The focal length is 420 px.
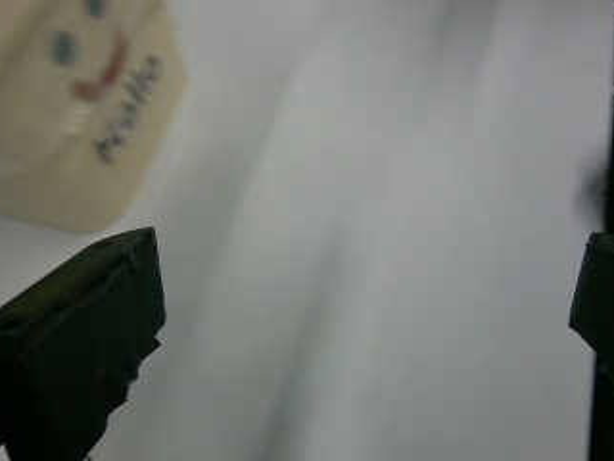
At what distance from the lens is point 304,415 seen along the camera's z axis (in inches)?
8.78

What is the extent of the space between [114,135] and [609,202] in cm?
30.8

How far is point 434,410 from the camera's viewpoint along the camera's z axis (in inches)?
8.82

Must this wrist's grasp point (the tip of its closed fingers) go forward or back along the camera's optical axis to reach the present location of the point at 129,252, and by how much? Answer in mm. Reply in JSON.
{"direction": "back", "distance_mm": 31}

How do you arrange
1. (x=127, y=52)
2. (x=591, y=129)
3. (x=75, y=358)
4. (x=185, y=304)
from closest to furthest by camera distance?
(x=75, y=358)
(x=127, y=52)
(x=185, y=304)
(x=591, y=129)

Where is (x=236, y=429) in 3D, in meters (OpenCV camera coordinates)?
(-0.037, 0.105, 0.221)

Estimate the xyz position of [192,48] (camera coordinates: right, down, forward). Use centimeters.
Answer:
(-8.3, -13.2, 30.5)

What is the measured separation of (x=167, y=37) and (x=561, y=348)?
29.7cm

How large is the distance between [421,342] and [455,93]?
0.589ft

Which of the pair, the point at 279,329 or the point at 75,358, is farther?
the point at 279,329

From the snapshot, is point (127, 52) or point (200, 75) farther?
point (200, 75)

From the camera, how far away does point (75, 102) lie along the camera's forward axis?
18.5 cm

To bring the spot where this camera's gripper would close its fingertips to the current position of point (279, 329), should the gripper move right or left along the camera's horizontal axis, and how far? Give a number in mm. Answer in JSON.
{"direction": "left", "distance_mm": 32}

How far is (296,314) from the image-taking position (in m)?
0.241

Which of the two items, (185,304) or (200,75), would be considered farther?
(200,75)

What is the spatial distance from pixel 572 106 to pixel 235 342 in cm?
28.6

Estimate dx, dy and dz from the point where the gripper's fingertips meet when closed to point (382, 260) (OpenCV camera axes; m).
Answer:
(0.031, 0.012, 0.141)

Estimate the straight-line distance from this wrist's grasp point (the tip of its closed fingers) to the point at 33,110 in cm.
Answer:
14.2

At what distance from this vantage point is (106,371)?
0.238 ft

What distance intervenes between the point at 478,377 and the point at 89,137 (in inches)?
9.43

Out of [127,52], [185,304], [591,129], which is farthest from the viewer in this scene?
[591,129]

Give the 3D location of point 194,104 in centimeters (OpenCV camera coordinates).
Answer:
(-7.7, -8.7, 28.9)

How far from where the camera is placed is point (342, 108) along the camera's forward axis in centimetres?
29.0

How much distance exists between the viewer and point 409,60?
30.5cm

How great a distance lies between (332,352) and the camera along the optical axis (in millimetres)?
234

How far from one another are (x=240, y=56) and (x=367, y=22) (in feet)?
0.333

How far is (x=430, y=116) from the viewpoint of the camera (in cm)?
28.9
